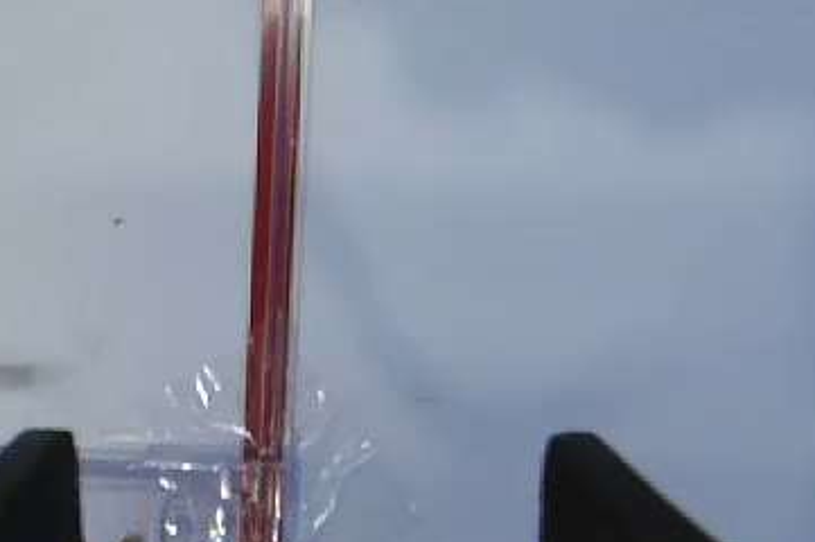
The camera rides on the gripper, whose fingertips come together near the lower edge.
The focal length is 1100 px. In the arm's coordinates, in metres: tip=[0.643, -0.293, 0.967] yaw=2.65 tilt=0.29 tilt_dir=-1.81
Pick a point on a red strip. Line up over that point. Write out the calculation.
Red strip: at (269, 296)
Spot straight below the gripper: (353, 281)
Error right in the image: about -0.021 m
Error up in the image: about -0.003 m
Image right, in the arm's axes = (cos(yaw), sin(yaw)) = (cos(2.65), sin(2.65)) = (-0.882, 0.472)
Image up, in the arm's axes = (-sin(yaw), cos(yaw)) = (-0.472, -0.882)
Move = error right * image right + error up * image up = -0.021 * (-0.882, 0.472) + (-0.003) * (-0.472, -0.882) = (0.020, -0.007) m
Goal = tip + move = (0.643, -0.293) + (0.020, -0.007) = (0.663, -0.300) m
Length of the move = sqrt(0.020^2 + (-0.007)^2) = 0.021 m
Already lined up (within 0.02 m)? 0.021 >= 0.02, so no
